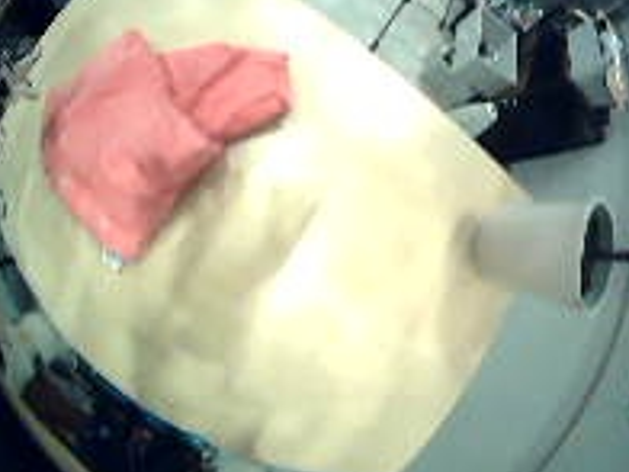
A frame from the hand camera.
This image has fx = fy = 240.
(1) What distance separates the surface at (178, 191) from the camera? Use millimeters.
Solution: 284
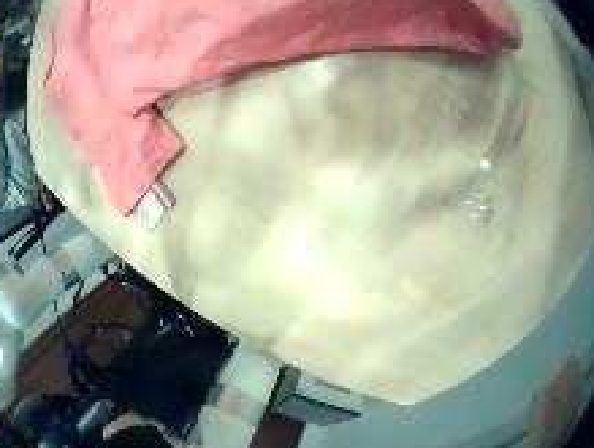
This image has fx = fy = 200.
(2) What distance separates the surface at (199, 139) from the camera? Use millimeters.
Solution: 173
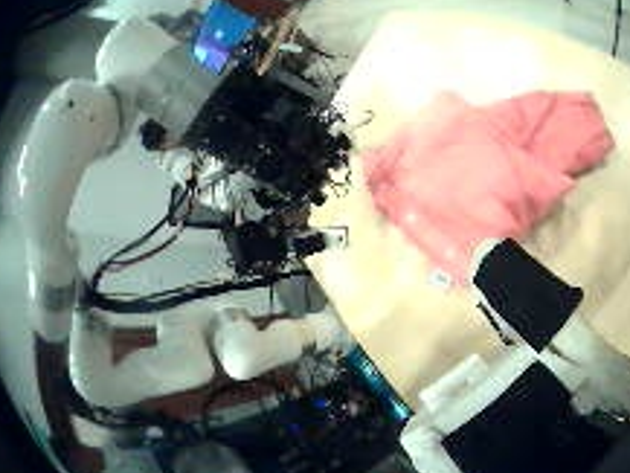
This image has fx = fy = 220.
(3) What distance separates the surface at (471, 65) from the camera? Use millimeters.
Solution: 265
